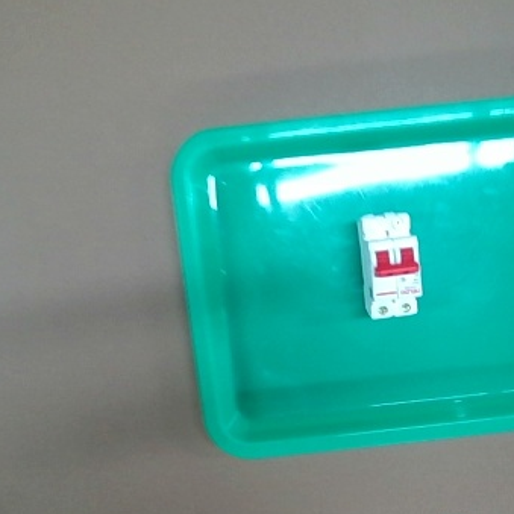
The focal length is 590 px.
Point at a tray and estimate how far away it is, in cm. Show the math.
Pixel: (270, 329)
Opposite edges: (382, 110), (417, 440)
Apparent size = √((417 - 382)² + (440 - 110)²) = 332 px
Actual size ≈ 26.3 cm
Distance = focal length · actual size / apparent size = 590 · 26.3 / 332 = 46.7 cm
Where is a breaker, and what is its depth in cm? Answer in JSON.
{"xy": [393, 264], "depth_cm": 41.9}
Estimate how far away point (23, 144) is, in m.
0.465
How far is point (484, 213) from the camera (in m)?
0.478
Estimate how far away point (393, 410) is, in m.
0.498
